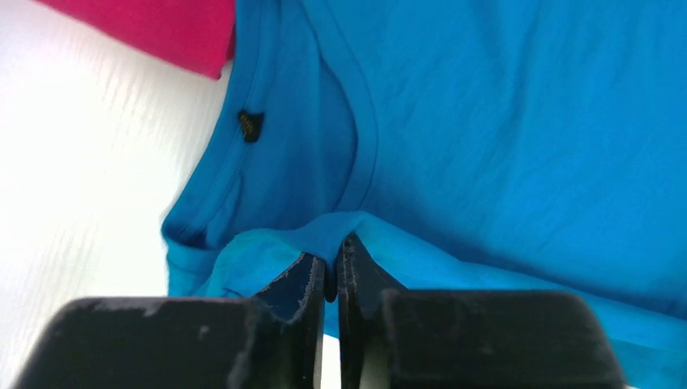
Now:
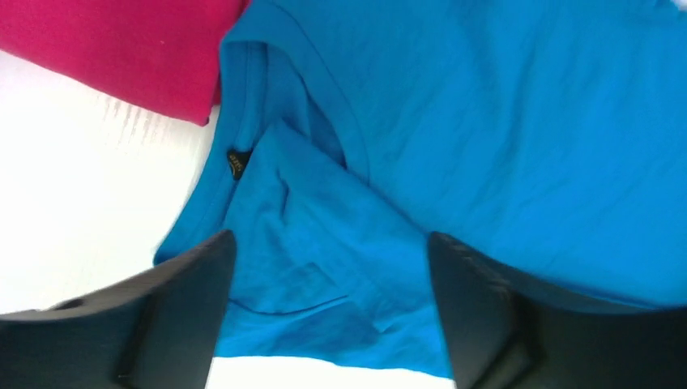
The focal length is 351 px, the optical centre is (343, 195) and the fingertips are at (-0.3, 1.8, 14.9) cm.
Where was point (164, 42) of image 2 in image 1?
out of view
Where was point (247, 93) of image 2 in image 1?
[260, 50]
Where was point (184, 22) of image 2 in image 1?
out of view
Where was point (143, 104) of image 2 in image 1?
[159, 53]
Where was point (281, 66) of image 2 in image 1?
[294, 23]
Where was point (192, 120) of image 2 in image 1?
[205, 73]
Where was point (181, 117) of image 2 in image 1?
[195, 69]
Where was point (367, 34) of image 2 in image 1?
out of view
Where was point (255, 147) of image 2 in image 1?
[267, 109]
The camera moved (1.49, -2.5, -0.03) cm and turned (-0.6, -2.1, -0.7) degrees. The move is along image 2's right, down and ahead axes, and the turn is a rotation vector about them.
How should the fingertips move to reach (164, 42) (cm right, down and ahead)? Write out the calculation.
In image 1: out of view, so can't triangulate
Depth by eye ≈ 15.0 cm
Right of the camera = (x - centre x) * depth / focal length = (164 - 343) * 15.0 / 351 = -7.6 cm
Down from the camera = (y - centre y) * depth / focal length = (42 - 195) * 15.0 / 351 = -6.5 cm
Offset = (right, down, depth) - fingertips = (-7.6, -6.5, 15.0) - (-0.3, 1.8, 14.9) = (-7.3, -8.3, 0.1) cm
Between the fingers? no
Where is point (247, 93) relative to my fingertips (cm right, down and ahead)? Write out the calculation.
In image 1: (260, 50)
Lens distortion: small
Without the rotation = (260, 50) rotated by (0.6, 2.1, 0.7) degrees = (275, 46)
Shift in y = 46 - 93 = -47 px
Pixels from centre = 46 - 195 = -149 px
Depth = (focal length * move down - pixels from centre * move ahead) / shift = (351 * (-2.5) - (-149) * (-0.03)) / (-47) = (-877.5 - 4.47) / (-47) = -881.97 / (-47) = 18.8 cm
Right of the camera = (x - centre x) * depth / focal length = (247 - 343) * 18.8 / 351 = -5.1 cm
Down from the camera = (y - centre y) * depth / focal length = (93 - 195) * 18.8 / 351 = -5.5 cm
Offset = (right, down, depth) - fingertips = (-5.1, -5.5, 18.8) - (-0.3, 1.8, 14.9) = (-4.8, -7.3, 3.9) cm
Between the fingers? no
